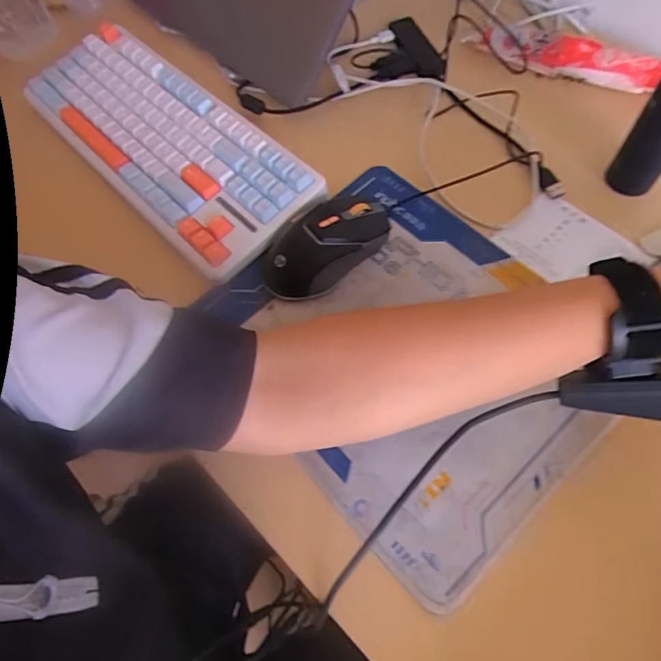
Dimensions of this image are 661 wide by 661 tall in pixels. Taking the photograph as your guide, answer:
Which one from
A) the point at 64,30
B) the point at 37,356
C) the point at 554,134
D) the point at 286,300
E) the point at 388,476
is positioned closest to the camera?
the point at 37,356

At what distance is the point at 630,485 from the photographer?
360 millimetres

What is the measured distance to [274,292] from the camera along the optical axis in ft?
1.319

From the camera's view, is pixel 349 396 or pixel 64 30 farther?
pixel 64 30

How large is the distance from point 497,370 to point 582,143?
33.9cm

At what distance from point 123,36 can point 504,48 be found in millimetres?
429

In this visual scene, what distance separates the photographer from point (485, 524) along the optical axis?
1.035ft

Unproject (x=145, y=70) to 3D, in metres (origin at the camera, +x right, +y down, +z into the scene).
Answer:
(-0.202, -0.282, 0.518)

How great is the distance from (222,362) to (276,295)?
119mm

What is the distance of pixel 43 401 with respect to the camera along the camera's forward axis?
0.254 m

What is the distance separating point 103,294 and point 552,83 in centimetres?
49.2

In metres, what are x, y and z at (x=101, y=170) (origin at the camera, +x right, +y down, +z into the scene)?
(-0.232, -0.162, 0.482)

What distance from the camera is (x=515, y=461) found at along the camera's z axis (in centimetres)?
33.0

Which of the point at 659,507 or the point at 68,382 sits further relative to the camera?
the point at 659,507

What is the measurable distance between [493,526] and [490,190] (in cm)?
31.8

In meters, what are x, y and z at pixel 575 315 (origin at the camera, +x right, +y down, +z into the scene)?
(0.133, -0.008, 0.259)

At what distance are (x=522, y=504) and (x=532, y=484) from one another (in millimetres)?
15

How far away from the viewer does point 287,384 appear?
290mm

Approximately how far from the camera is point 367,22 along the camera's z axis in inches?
24.54

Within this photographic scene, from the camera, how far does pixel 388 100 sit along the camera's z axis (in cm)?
50.2

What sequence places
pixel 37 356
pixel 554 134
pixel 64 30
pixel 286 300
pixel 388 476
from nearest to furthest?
pixel 37 356, pixel 388 476, pixel 286 300, pixel 554 134, pixel 64 30

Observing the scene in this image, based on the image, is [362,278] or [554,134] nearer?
[362,278]

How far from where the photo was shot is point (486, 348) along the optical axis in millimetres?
270
